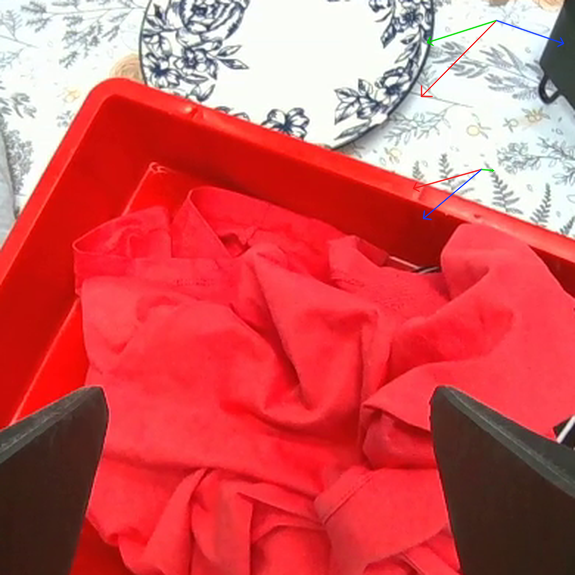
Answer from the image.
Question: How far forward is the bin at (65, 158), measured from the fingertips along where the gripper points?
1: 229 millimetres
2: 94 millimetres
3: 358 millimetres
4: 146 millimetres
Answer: 1: 229 millimetres

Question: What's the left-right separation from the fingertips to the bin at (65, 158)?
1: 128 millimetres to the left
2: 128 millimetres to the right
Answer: 1: 128 millimetres to the left

